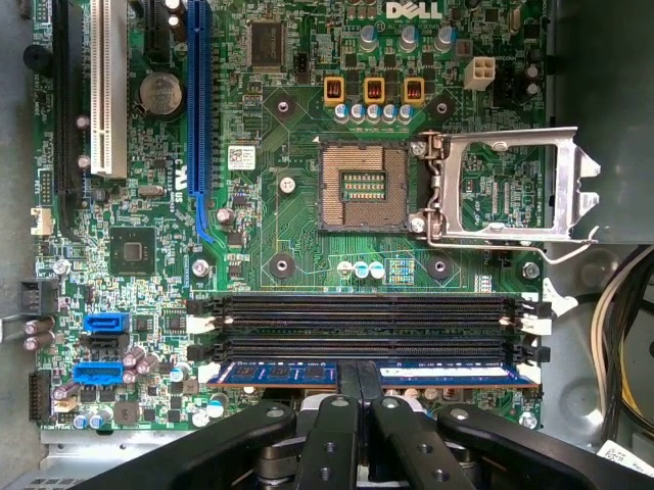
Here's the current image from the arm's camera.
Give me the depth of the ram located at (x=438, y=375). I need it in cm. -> around 17.1 centimetres
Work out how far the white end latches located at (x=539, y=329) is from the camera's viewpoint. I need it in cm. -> around 17.6 centimetres
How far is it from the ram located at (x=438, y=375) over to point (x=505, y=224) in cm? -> around 7.8 centimetres
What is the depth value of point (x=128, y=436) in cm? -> around 20.5 centimetres
